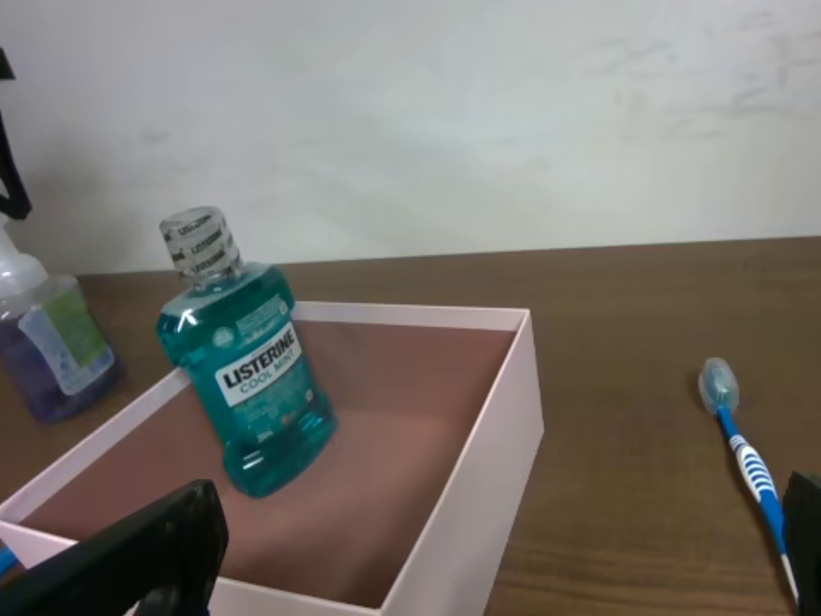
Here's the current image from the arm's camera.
Suppose the toothbrush at x=717, y=377 is dragged straight away from the mouthwash bottle at x=230, y=341. Which way does it move in the camera's view, left or right?
=> right
A tray lid slides in from the camera's right side. Which is hidden last: the toothbrush at x=717, y=377 or the mouthwash bottle at x=230, y=341?
=> the mouthwash bottle
